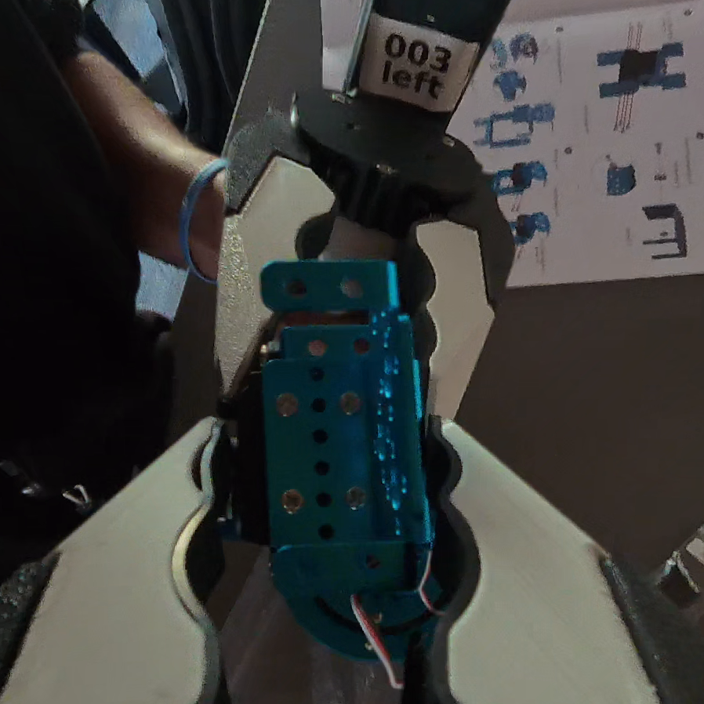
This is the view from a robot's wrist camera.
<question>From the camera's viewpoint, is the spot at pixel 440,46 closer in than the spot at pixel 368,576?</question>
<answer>Nope.</answer>
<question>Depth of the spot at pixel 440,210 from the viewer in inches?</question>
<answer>Approximately 9.5 inches.</answer>
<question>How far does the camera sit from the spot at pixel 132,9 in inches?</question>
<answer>Approximately 78.8 inches.</answer>
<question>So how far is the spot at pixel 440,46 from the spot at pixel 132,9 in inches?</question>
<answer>Approximately 80.1 inches.</answer>
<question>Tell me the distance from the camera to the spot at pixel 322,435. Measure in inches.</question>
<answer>Approximately 5.0 inches.</answer>
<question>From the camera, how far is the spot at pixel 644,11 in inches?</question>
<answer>Approximately 21.1 inches.</answer>
